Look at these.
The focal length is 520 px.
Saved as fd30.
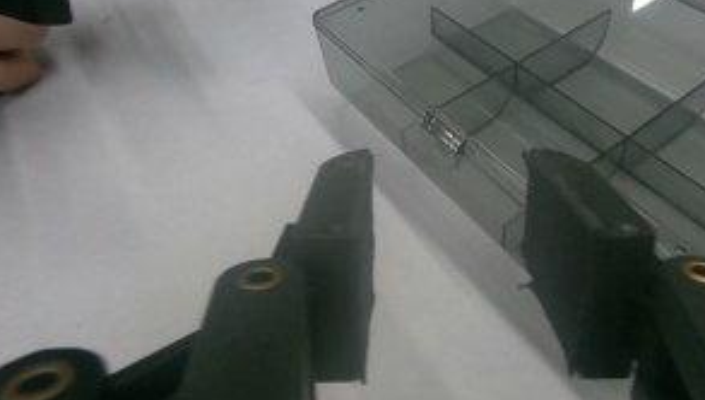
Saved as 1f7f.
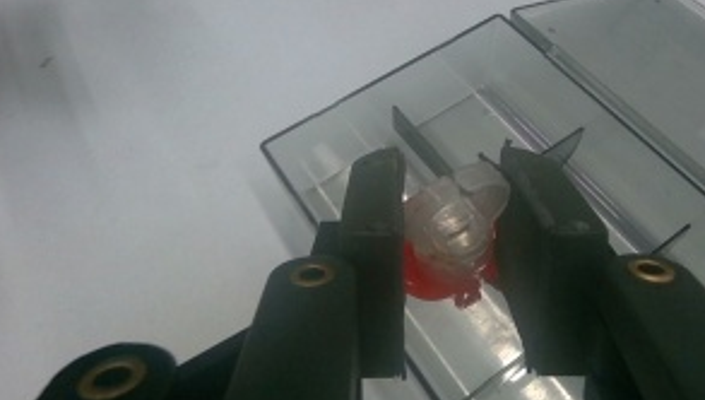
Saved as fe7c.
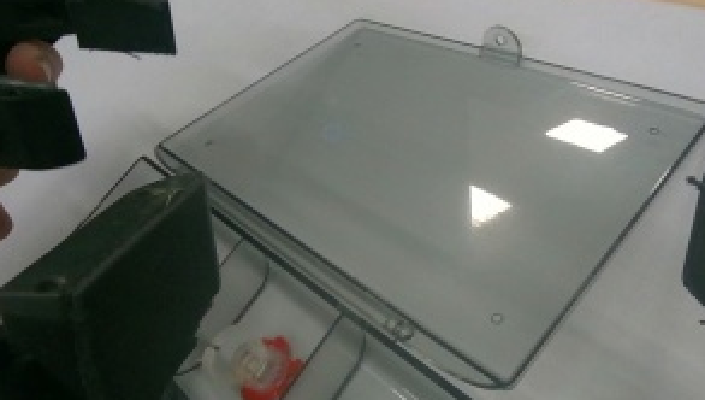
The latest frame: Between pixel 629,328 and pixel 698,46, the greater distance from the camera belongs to pixel 698,46.
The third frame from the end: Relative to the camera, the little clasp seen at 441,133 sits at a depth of 17 cm.
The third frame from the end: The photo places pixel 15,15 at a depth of 20 cm.
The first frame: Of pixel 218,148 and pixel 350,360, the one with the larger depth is pixel 218,148.
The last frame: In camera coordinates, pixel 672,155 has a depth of 17 cm.
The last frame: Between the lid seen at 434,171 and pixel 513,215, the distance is 4 cm.
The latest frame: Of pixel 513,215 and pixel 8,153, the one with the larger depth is pixel 513,215.
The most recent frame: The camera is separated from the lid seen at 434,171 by 21 cm.
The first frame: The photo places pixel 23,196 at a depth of 25 cm.
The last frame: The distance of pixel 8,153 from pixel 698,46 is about 23 cm.
